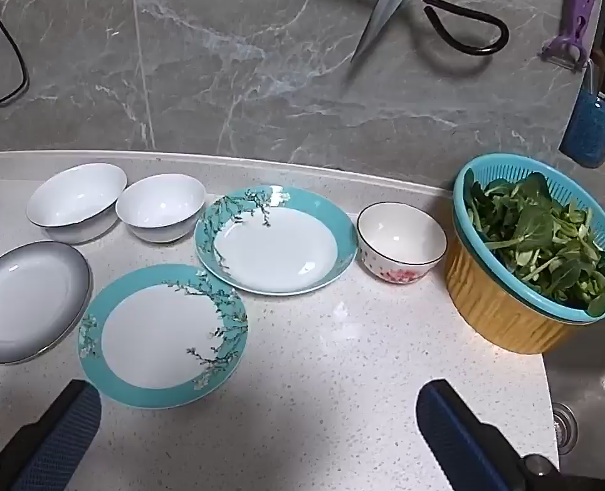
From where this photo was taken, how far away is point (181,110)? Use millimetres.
Roughly 447 millimetres.

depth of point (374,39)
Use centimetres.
The depth is 37.0 centimetres.

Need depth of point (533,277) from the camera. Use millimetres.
Roughly 332 millimetres.

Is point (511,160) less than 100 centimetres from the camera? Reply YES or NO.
YES.

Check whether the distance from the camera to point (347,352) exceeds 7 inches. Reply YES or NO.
YES.

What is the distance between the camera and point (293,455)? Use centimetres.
Maybe 28.0 centimetres.

